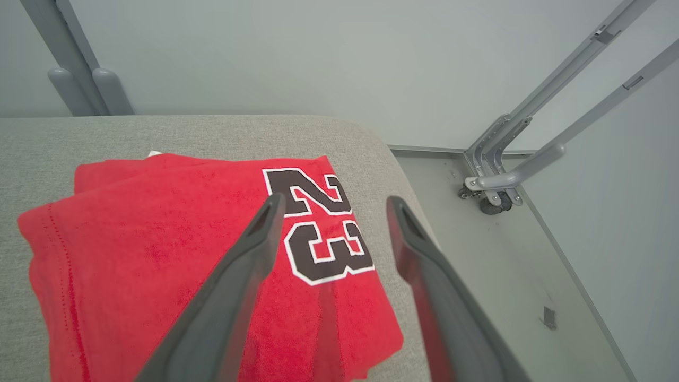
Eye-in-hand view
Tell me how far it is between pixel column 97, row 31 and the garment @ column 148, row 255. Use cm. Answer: About 47.3 centimetres.
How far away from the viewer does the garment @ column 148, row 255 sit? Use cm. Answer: Roughly 15.1 centimetres from the viewpoint.
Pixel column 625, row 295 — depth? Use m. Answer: 0.615 metres or so.
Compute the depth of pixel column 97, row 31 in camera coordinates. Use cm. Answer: Approximately 39.7 centimetres.
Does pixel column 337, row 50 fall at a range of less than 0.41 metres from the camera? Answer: no
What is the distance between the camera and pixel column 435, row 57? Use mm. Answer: About 578 millimetres from the camera.
